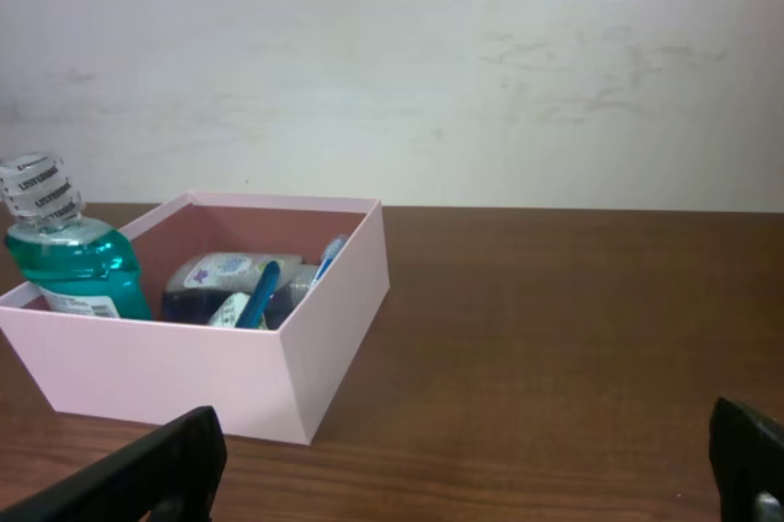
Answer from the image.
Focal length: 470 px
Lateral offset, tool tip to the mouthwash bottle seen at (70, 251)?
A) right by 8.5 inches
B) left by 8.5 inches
B
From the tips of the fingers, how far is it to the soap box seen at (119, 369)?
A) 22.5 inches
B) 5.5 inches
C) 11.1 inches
C
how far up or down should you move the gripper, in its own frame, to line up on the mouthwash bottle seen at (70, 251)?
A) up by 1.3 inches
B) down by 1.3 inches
B
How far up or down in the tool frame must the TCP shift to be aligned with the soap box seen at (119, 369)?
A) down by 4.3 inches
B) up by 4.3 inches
A
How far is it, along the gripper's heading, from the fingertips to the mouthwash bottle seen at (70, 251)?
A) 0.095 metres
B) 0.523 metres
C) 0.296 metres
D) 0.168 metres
D
